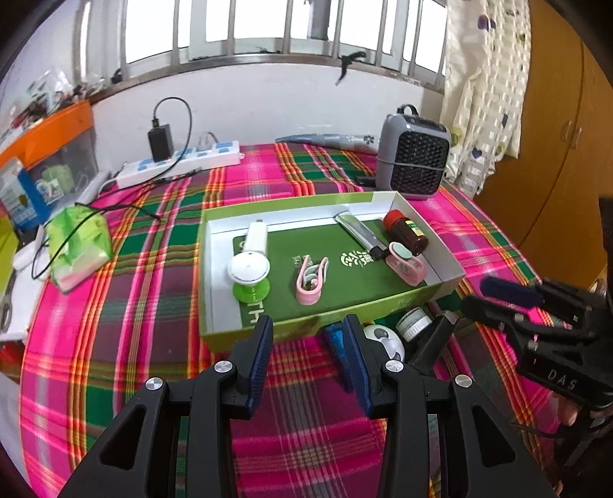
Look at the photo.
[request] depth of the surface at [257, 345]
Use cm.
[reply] The surface at [257, 345] sits about 9.1 cm away.
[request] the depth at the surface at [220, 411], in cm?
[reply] About 5.7 cm from the camera.
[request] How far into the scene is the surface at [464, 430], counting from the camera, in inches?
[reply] I'd estimate 1.6 in.
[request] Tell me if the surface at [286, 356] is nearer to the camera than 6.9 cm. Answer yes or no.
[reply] no
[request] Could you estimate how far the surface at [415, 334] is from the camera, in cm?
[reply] Approximately 16.7 cm.
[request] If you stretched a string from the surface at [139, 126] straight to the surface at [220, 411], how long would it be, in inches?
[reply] That's roughly 25.8 in.
